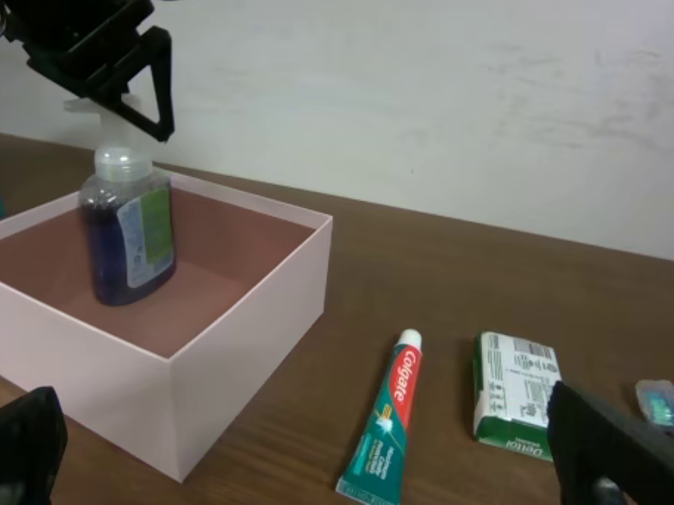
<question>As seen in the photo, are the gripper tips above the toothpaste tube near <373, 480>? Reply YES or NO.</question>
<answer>YES.</answer>
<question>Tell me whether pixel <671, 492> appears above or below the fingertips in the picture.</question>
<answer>In the picture, pixel <671, 492> is below the fingertips.</answer>
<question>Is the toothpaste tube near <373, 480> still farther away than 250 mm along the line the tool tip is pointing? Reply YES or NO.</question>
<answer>NO</answer>
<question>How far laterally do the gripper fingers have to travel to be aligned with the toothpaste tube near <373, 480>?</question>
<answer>Close to 1.7 in right.</answer>
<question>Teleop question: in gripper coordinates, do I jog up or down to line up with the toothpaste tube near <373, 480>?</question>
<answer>Move down.</answer>
